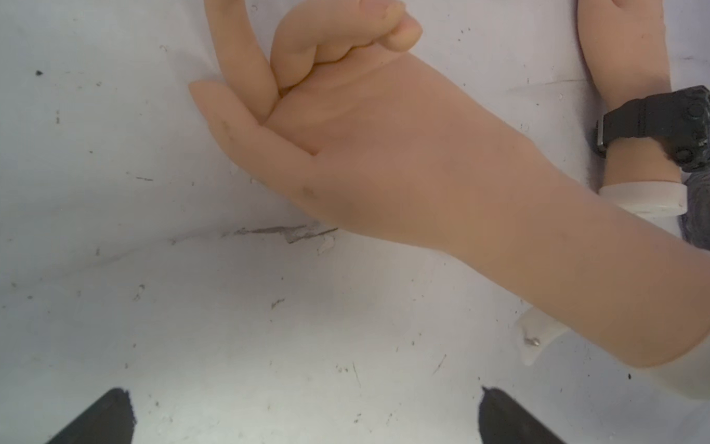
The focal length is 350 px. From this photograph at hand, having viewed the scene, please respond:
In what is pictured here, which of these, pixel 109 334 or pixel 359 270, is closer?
pixel 109 334

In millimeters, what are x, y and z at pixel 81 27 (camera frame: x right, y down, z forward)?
(-100, -67, 114)

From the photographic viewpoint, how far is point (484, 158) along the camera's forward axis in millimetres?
135

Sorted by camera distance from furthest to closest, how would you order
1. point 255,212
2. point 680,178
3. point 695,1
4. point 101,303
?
1. point 695,1
2. point 680,178
3. point 255,212
4. point 101,303

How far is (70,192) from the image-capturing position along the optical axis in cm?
11.0

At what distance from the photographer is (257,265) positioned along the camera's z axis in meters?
0.148

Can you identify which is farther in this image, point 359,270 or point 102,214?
point 359,270

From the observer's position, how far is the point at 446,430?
205mm

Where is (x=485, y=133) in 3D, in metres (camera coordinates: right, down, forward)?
(0.048, -0.031, 0.138)

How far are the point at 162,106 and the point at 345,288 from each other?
11.1 cm

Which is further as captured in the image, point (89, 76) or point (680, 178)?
point (680, 178)

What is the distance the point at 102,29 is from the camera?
118 mm

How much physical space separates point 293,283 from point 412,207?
0.064m

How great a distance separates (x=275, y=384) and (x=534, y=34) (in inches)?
11.35

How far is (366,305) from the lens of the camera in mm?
179

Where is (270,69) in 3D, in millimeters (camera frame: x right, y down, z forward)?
(-35, -58, 136)

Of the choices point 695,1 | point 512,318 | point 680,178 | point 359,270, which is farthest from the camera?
point 695,1

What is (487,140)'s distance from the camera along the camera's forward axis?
13.8 centimetres

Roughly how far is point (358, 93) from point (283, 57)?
0.032 metres

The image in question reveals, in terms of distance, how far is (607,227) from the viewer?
13.9 centimetres

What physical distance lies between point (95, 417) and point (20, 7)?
12.8cm

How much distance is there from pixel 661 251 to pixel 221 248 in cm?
16.5

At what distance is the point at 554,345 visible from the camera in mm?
268
